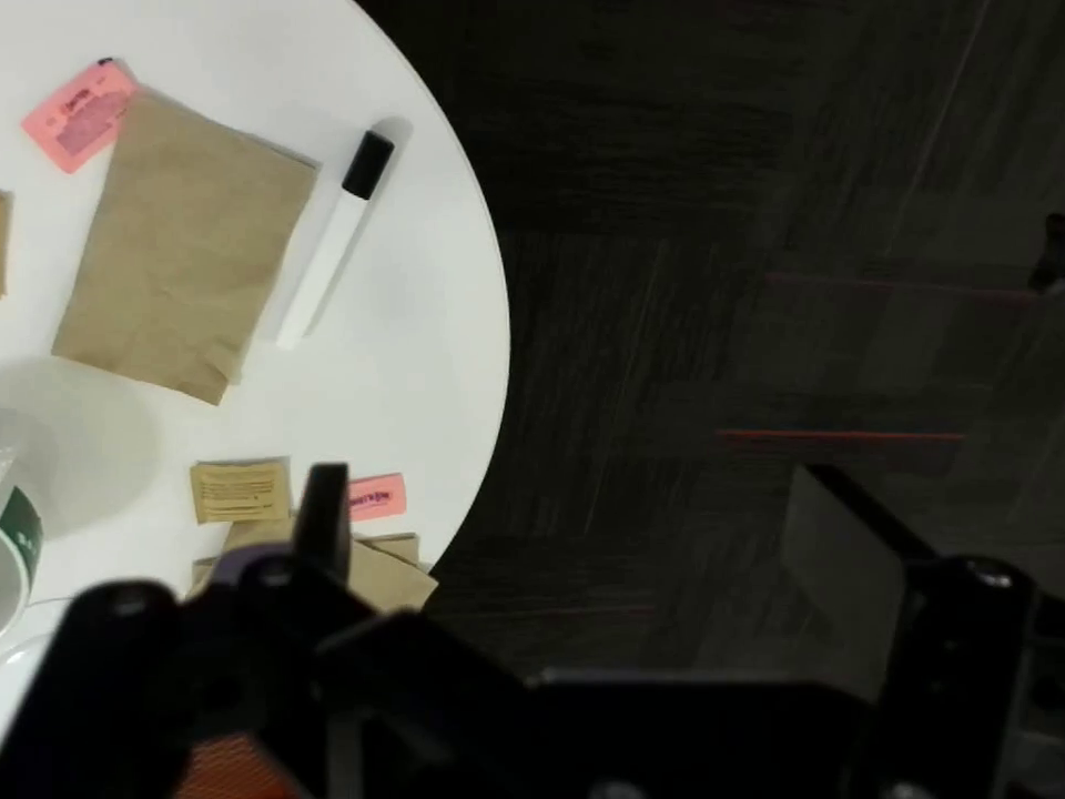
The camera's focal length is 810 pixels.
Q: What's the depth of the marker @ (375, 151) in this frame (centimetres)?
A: 46.0 centimetres
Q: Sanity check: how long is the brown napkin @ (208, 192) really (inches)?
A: 6.4 inches
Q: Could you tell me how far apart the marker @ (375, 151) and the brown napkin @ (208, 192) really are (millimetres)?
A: 99 millimetres
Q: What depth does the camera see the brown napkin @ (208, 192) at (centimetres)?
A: 46.6 centimetres
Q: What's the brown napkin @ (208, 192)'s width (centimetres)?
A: 10.7 centimetres
